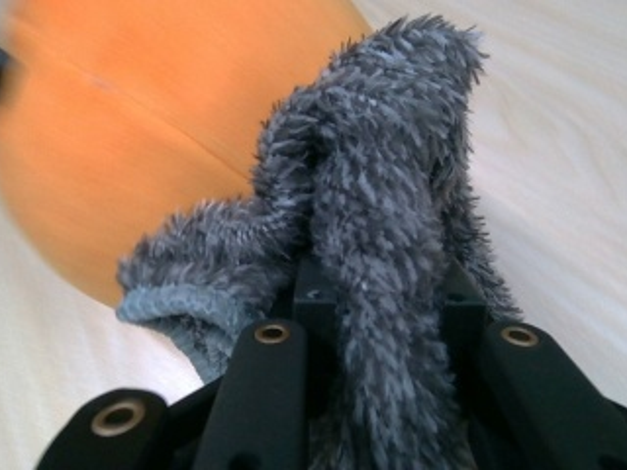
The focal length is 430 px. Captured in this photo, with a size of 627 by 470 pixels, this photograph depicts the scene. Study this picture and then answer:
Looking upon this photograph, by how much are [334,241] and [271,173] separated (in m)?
0.020

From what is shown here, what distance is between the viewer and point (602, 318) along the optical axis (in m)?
0.131

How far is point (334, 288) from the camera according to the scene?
7.5 centimetres

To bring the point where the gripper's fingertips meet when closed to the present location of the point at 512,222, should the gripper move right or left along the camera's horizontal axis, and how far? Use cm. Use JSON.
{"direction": "right", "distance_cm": 6.1}

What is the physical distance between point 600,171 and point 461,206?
10.4 centimetres

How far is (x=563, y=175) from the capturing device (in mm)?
162

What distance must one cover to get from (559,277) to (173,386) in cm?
13.6

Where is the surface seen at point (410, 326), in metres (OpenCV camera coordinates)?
(0.016, 0.015, 0.070)

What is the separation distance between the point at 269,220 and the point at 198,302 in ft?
0.072

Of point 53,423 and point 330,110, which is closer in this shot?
point 330,110

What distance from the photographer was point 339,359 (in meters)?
0.072

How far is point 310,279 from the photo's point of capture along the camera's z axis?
0.078 metres

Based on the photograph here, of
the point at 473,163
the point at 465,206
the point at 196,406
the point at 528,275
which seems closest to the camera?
the point at 196,406

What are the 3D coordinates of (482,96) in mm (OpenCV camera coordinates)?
(78, -63, 191)

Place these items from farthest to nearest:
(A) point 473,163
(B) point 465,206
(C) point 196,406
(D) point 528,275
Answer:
(A) point 473,163
(D) point 528,275
(B) point 465,206
(C) point 196,406

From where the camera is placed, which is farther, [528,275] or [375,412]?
[528,275]

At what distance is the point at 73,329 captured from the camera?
164 mm

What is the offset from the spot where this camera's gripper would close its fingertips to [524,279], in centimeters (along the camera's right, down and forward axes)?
(5.9, 0.9, 3.1)

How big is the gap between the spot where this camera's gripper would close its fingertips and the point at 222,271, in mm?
40

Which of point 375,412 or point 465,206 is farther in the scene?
point 465,206

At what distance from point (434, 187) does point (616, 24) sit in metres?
0.195

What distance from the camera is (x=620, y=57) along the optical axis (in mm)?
190

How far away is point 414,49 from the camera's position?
81mm

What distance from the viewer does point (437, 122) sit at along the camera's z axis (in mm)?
80

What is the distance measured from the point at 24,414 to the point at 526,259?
182 millimetres

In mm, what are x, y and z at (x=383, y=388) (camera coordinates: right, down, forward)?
(11, 24, 66)

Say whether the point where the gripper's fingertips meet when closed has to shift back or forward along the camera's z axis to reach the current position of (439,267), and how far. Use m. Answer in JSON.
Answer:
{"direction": "back", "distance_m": 0.035}
